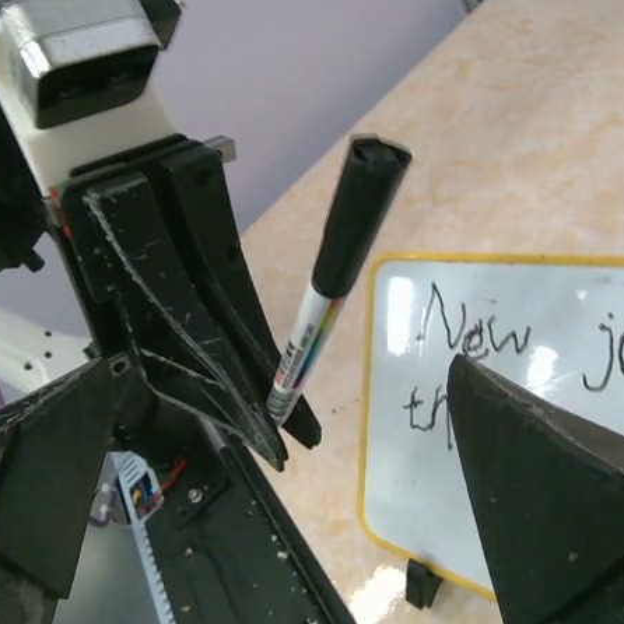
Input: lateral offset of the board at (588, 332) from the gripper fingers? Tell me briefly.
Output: Roughly 15.9 centimetres right.
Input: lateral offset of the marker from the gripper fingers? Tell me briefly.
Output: Roughly 1.8 centimetres right.
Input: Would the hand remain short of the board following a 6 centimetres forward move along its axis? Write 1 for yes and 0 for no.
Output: 1
